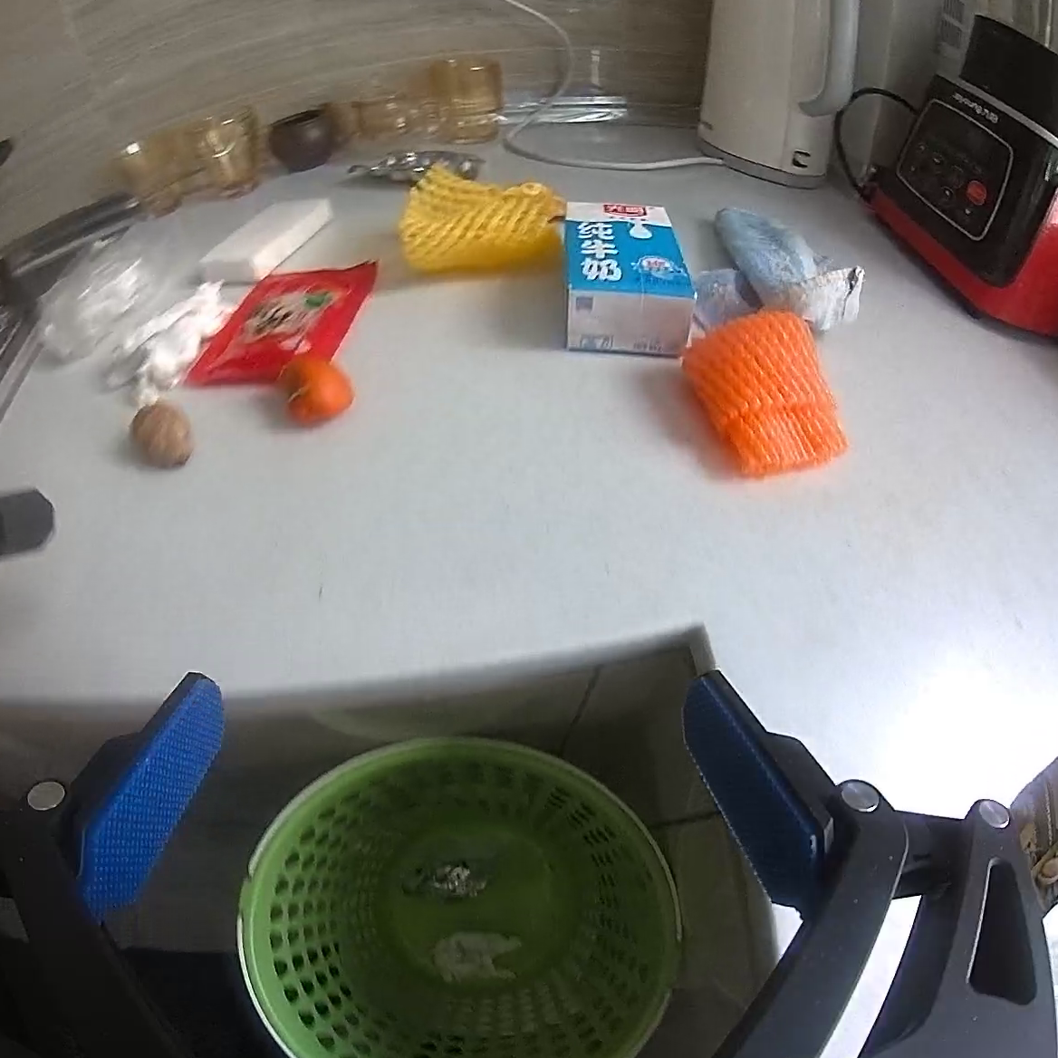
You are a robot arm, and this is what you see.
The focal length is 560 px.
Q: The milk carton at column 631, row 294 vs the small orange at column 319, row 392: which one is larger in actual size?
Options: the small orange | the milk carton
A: the milk carton
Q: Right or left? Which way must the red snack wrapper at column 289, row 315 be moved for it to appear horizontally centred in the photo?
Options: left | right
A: right
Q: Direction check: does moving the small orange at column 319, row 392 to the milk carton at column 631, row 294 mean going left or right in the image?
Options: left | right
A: right
